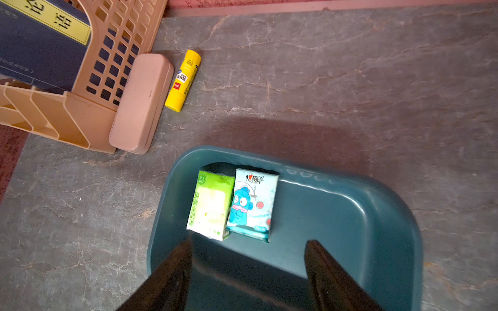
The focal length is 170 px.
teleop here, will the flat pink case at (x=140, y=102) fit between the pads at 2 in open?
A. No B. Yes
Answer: A
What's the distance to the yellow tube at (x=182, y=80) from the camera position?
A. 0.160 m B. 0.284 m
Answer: B
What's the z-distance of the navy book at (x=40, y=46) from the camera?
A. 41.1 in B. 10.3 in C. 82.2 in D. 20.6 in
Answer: B
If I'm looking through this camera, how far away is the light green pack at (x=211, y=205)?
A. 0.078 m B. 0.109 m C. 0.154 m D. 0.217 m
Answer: D
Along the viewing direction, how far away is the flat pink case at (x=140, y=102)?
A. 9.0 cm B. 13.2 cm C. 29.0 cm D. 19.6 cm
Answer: C
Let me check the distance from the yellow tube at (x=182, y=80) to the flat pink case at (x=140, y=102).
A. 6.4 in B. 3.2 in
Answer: B
